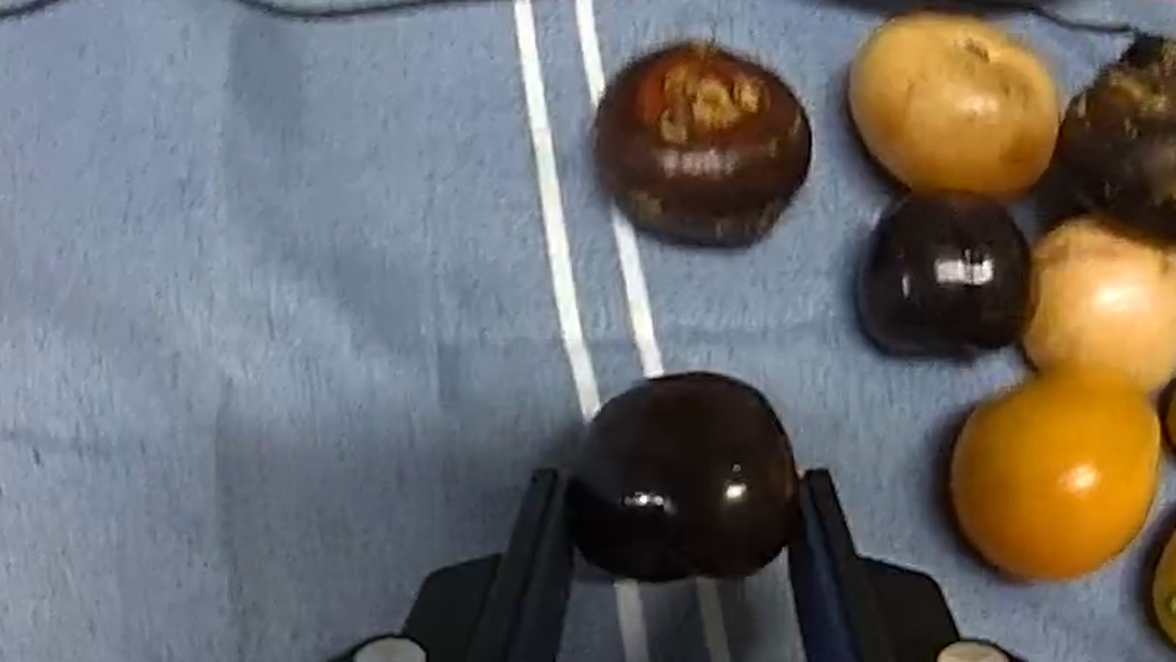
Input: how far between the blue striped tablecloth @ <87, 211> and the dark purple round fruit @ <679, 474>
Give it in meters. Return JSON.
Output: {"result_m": 0.123}
